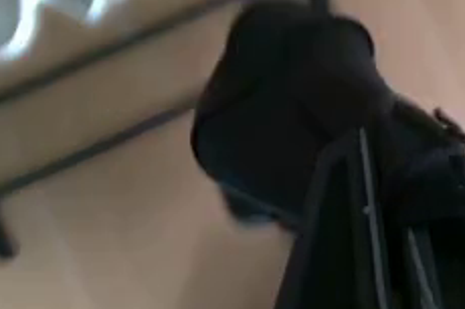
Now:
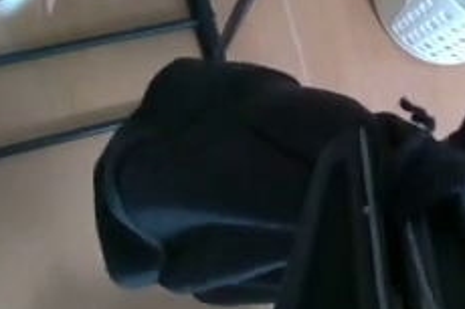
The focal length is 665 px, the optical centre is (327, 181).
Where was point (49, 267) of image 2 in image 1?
[202, 228]
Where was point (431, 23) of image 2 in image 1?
out of view
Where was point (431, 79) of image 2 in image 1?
out of view
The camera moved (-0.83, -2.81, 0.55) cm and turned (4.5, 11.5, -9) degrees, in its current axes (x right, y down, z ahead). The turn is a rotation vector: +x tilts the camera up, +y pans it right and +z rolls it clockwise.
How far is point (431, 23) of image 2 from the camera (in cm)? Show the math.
In image 1: out of view, so can't triangulate
Estimated depth ≈ 125.4 cm
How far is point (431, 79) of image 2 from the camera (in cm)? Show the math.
In image 1: out of view, so can't triangulate
Estimated depth ≈ 148.2 cm
